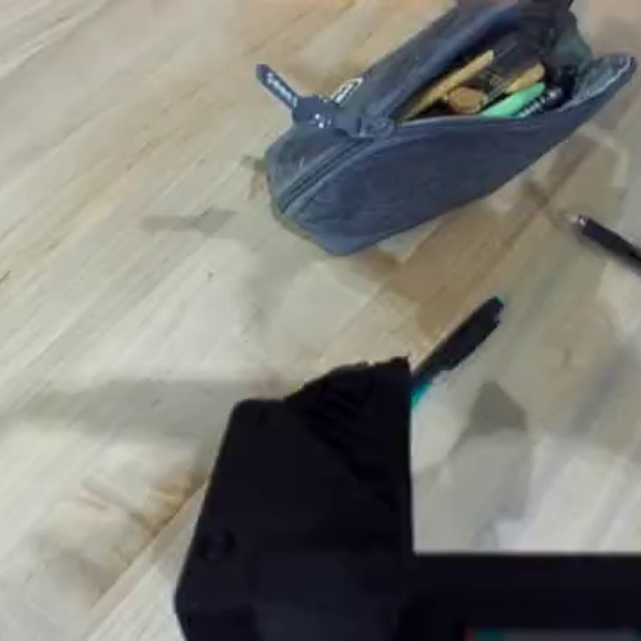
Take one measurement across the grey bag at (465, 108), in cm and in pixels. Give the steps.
Actual size ≈ 22.6 cm
Edges: (267, 172), (630, 57)
Size in pixels = sqrt((630 - 267)^2 + (172 - 57)^2) = 381 px
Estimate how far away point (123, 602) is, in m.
0.319
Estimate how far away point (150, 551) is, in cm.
32.7
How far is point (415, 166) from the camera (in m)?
0.340
